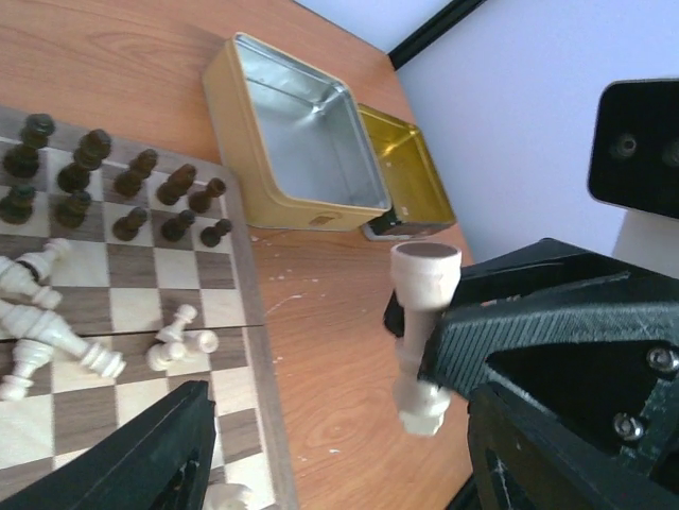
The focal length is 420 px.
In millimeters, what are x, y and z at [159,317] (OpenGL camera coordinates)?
(-114, -39, -267)

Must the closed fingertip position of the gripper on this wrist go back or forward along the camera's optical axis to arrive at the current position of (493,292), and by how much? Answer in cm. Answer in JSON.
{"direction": "forward", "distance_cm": 3.0}

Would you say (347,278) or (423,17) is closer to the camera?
(347,278)

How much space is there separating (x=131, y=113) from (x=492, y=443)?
0.361 m

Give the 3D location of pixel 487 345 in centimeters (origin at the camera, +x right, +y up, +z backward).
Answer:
(3.6, -2.1, -9.9)

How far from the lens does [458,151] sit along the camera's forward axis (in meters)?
0.826

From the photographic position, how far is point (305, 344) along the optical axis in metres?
0.383

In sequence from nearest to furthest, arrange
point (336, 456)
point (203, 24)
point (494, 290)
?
point (494, 290)
point (336, 456)
point (203, 24)

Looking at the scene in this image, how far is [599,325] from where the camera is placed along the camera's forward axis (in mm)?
101

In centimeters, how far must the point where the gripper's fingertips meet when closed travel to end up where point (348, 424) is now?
31.6

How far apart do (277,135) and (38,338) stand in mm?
332

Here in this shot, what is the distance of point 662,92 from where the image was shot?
128 mm

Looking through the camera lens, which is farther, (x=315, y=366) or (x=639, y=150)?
(x=315, y=366)

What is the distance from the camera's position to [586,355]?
12.3 cm

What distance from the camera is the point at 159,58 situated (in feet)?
1.268

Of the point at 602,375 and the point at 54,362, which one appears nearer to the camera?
the point at 602,375

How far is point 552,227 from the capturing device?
0.728 meters

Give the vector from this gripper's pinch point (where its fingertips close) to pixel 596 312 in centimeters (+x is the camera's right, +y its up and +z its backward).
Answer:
(6.2, 2.1, -0.5)

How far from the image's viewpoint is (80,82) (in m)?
0.317

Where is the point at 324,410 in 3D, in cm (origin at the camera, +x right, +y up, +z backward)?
(-1.1, -13.8, -37.1)

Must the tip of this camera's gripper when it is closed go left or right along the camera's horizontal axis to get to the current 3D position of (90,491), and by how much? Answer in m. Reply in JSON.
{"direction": "left", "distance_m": 0.034}

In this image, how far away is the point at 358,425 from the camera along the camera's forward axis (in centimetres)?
39.4

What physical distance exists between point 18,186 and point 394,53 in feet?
2.705

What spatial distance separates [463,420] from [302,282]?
0.964 feet

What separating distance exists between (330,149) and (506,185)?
401mm

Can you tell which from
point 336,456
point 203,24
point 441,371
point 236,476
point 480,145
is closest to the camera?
point 441,371

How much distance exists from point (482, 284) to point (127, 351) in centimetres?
21.3
